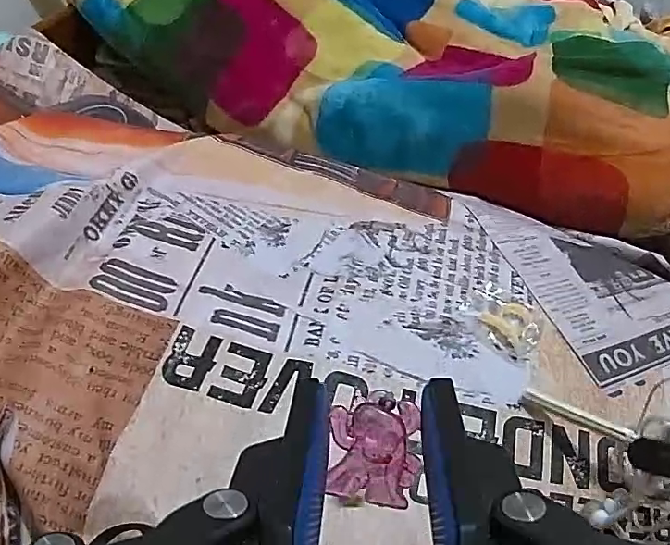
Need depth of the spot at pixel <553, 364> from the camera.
35.6 cm
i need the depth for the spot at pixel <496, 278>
40.1 cm
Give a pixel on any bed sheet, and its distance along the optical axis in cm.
<26, 305>, 32.7 cm
